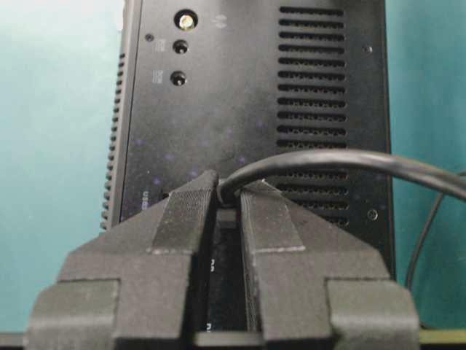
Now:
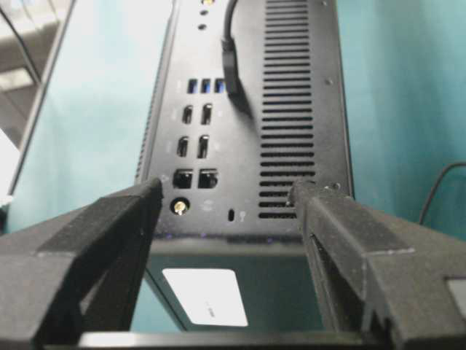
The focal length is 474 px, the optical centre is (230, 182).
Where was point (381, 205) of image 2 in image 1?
hidden
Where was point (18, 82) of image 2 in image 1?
out of view
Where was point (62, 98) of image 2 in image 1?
out of view
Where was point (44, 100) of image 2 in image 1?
out of view
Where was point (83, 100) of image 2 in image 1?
out of view
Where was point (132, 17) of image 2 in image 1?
out of view
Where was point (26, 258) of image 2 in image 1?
on the gripper
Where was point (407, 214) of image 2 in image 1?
[397, 231]
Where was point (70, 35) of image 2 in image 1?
out of view
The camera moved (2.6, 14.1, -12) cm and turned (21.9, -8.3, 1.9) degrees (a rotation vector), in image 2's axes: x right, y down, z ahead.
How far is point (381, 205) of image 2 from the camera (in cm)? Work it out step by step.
Same point in image 1: hidden, so can't triangulate
Depth by eye ≈ 44.5 cm
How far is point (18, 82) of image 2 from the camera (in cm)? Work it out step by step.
Same point in image 1: out of view, so can't triangulate
Depth by eye ≈ 109.8 cm
